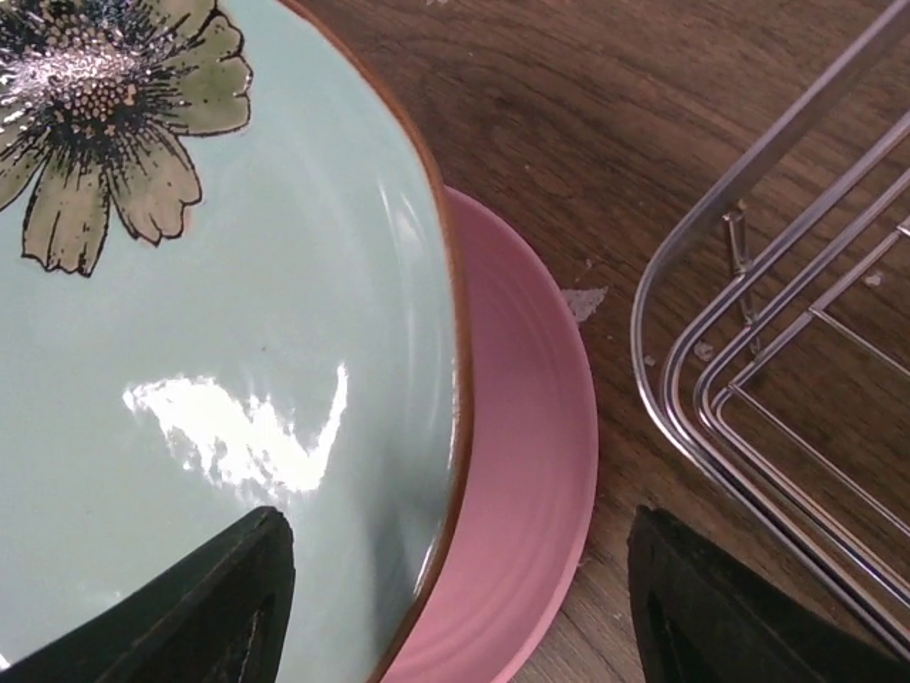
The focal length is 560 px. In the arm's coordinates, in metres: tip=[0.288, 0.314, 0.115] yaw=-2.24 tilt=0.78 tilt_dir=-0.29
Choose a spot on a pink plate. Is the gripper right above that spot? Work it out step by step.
Pink plate: pixel (494, 604)
Where the gripper would land: (461, 541)
Offset right in the image ≈ -0.022 m (measured in the arm's xy plane; from this camera angle, the point appears right of the landing spot)
Offset up in the image ≈ -0.025 m
Image right, in the arm's axes = (cos(yaw), sin(yaw)) = (cos(-2.24), sin(-2.24)) = (-0.620, -0.784)
Image up, in the arm's axes = (-sin(yaw), cos(yaw)) = (0.784, -0.620)
Move = offset right · image right + offset up · image up = -0.022 · (-0.620, -0.784) + (-0.025) · (0.784, -0.620) = (-0.006, 0.033) m
Goal = tip + move = (0.288, 0.314) + (-0.006, 0.033) = (0.282, 0.347) m
Length of the move = √((-0.006)² + 0.033²) = 0.034 m
Lined up (within 0.02 m)? 0.034 ≥ 0.02, so no
